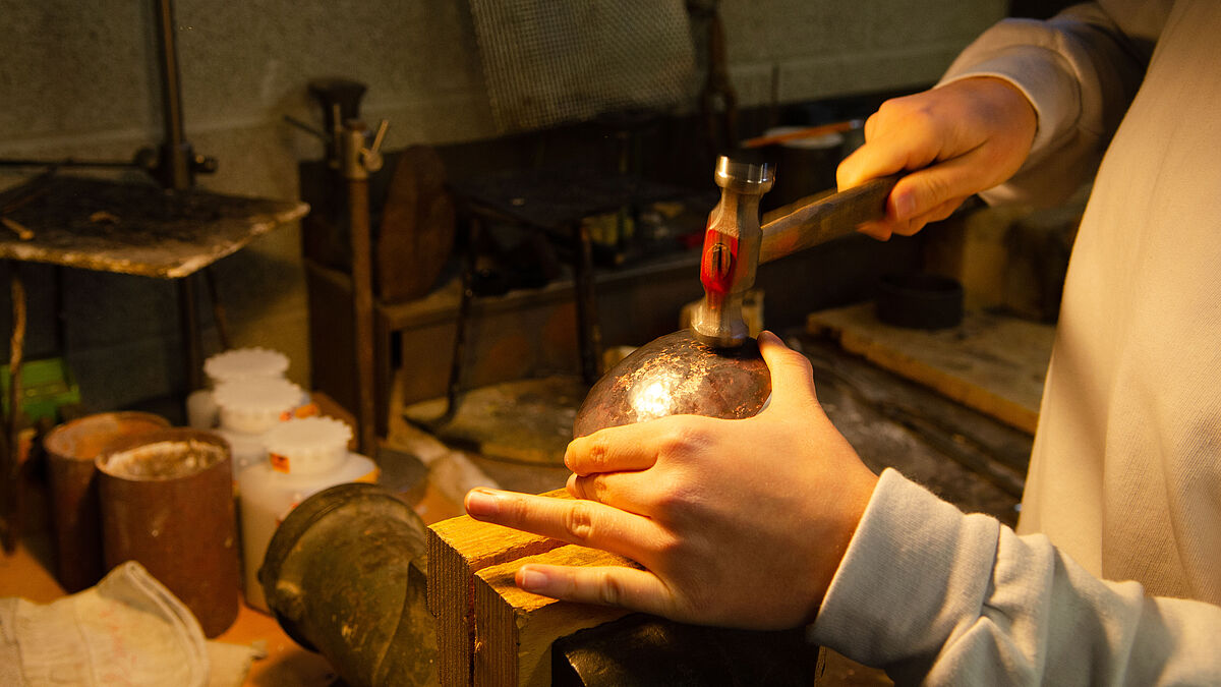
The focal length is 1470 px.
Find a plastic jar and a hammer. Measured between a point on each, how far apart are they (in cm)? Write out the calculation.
Plastic jar: pixel (292, 483), depth ≈ 113.4 cm
Hammer: pixel (764, 241), depth ≈ 81.4 cm
Gap across the image ≈ 36.9 cm
Depth gap = 113.4 - 81.4 = 32.0 cm
Straight-line distance = sqrt(gap across the image^2 + depth gap^2) = sqrt(36.9^2 + 32.0^2) = 48.8 cm
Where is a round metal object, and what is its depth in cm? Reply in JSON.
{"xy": [678, 383], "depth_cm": 77.6}
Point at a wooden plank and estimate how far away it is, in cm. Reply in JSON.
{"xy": [954, 357], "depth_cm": 176.6}
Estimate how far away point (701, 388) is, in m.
0.77
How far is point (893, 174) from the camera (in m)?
0.93
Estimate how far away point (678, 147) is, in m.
1.88
